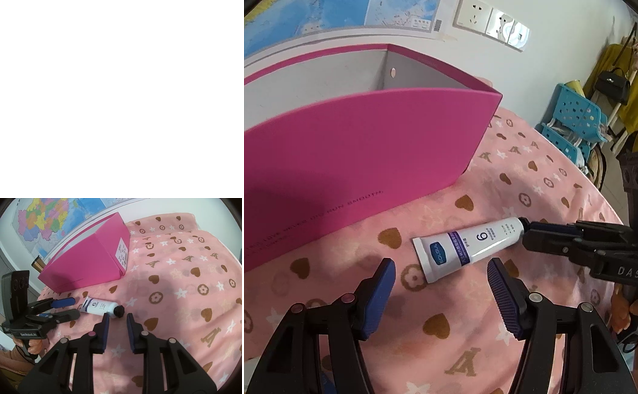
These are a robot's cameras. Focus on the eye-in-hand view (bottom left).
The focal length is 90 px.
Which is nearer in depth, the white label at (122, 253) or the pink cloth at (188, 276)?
pink cloth

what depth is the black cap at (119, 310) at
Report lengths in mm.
125

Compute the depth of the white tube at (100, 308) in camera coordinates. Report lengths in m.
0.140

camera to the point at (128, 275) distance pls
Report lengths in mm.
180

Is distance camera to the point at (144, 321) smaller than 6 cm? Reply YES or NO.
NO

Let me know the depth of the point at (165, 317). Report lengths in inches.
4.1

